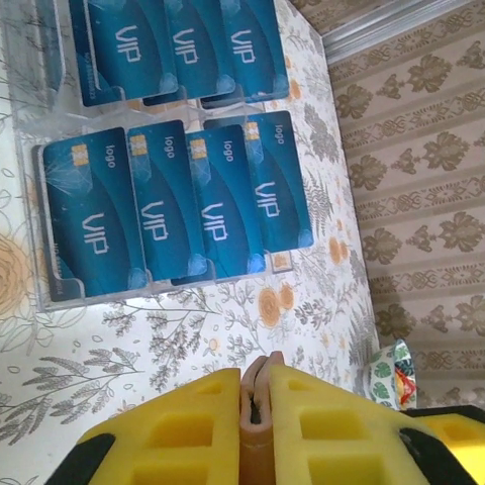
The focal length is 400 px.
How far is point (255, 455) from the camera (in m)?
0.068
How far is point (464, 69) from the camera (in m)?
0.649
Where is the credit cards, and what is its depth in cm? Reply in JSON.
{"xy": [176, 207], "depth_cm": 21.3}
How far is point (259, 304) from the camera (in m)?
0.381
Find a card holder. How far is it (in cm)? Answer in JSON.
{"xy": [260, 435], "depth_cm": 6.8}
